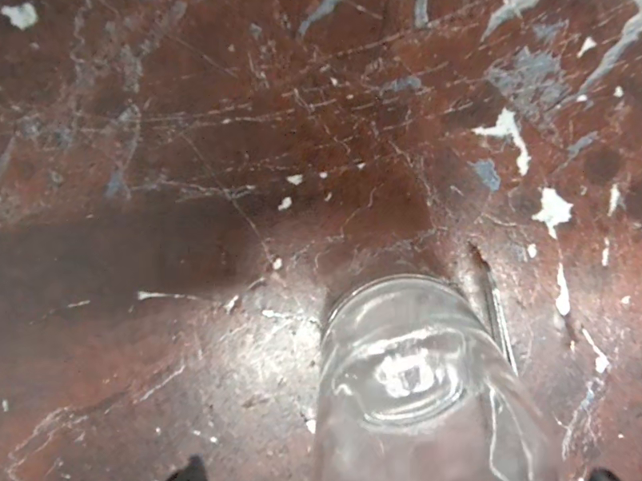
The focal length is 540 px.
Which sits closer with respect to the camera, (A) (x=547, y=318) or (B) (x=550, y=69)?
(B) (x=550, y=69)

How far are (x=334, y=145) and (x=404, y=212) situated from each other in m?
0.02

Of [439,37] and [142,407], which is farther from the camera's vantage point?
[142,407]

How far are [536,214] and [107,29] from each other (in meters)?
0.11

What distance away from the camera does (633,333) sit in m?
0.14

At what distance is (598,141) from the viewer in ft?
0.41

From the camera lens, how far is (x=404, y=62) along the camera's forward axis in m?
0.12

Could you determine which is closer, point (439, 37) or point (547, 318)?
point (439, 37)

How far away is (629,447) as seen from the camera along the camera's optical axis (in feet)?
0.51

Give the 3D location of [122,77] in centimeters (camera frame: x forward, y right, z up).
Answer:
(12.2, -4.2, 3.4)

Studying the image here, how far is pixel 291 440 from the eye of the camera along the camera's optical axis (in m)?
0.15

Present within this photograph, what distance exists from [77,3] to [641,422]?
0.18 m

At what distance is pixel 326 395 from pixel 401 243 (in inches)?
1.55

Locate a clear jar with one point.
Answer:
[425, 466]

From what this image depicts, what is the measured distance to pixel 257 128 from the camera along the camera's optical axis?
0.12 m

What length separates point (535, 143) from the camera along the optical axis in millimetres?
126

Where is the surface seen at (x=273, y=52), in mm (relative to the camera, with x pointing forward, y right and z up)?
(120, -10, 40)

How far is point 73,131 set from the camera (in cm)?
12.6
